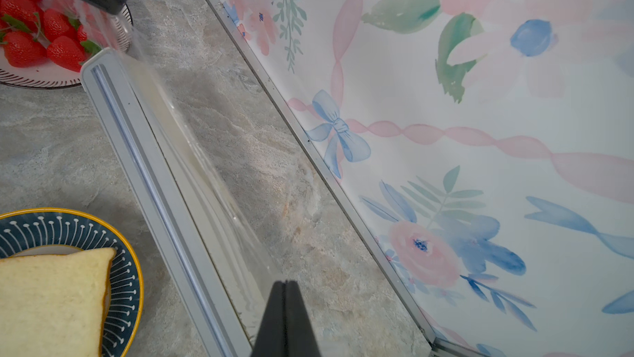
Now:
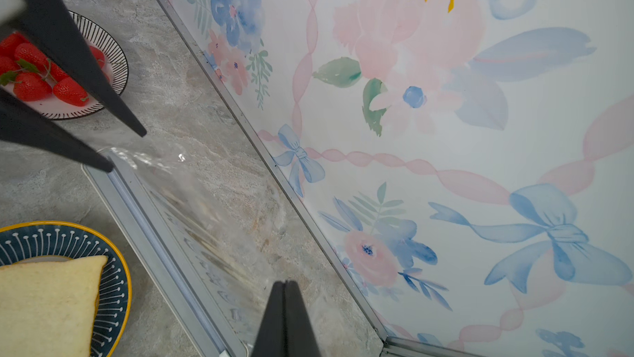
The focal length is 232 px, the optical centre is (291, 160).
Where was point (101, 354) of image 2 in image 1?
[113, 356]
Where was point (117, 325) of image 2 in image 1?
[130, 325]
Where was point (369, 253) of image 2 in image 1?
[423, 249]
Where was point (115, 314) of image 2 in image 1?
[128, 312]
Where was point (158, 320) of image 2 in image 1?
[177, 317]
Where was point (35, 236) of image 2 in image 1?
[36, 224]
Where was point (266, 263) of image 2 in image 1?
[297, 255]
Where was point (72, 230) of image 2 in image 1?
[75, 218]
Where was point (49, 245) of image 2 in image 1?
[54, 233]
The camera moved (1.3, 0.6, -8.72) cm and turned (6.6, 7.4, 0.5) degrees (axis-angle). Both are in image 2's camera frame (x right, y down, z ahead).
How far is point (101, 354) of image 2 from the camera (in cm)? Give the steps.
Same point in image 1: (113, 356)
Lens distortion: small, but non-square pixels can throw off triangulation
Depth by eye ≈ 29.5 cm
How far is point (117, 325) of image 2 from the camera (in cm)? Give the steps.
Same point in image 1: (130, 325)
Lens distortion: small, but non-square pixels can throw off triangulation
Depth by eye ≈ 31.2 cm
